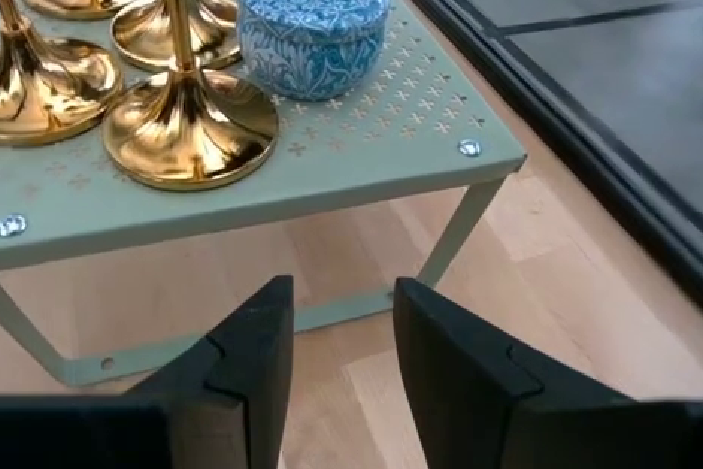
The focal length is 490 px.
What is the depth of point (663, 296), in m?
0.319
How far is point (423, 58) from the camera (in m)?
0.235
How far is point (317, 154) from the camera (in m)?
0.188
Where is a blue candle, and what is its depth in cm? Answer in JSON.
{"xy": [312, 5], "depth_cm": 18.6}
